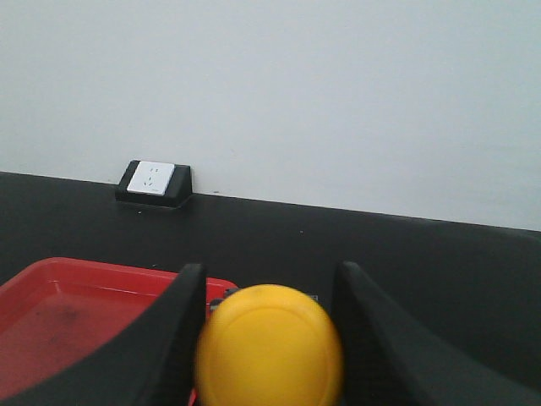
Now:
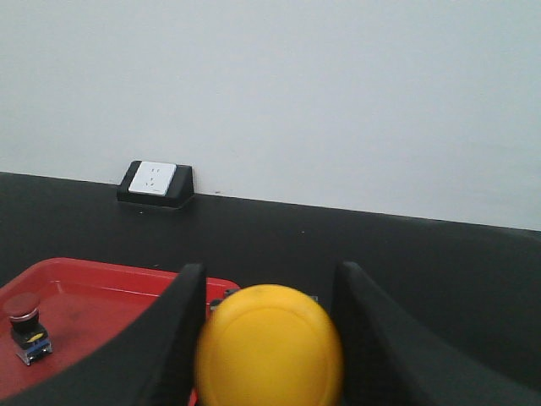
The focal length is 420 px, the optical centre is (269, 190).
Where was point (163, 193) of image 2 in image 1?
[162, 192]
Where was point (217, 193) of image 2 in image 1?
[216, 193]
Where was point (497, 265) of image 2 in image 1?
[497, 265]
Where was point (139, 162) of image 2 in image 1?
[137, 162]
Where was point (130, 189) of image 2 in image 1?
[129, 188]
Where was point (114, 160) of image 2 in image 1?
[113, 159]
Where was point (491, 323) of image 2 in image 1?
[491, 323]
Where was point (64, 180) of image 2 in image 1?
[63, 180]
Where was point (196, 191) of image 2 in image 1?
[195, 191]
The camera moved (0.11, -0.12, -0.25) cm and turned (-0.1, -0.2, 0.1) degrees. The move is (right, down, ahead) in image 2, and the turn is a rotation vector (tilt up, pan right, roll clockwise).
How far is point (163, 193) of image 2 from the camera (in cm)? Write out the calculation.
In image 1: (162, 192)
Lens distortion: small
Without the rotation = (162, 192) rotated by (0.1, 0.2, -0.1) degrees = (164, 191)
Disparity in y = 191 - 193 = -2 px, too small to triangulate
Depth ≈ 91.7 cm
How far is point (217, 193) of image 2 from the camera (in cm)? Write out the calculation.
In image 1: (216, 193)
Lens distortion: small
Without the rotation = (216, 193) rotated by (0.1, 0.2, -0.1) degrees = (217, 192)
Disparity in y = 192 - 193 = -1 px, too small to triangulate
Depth ≈ 98.4 cm
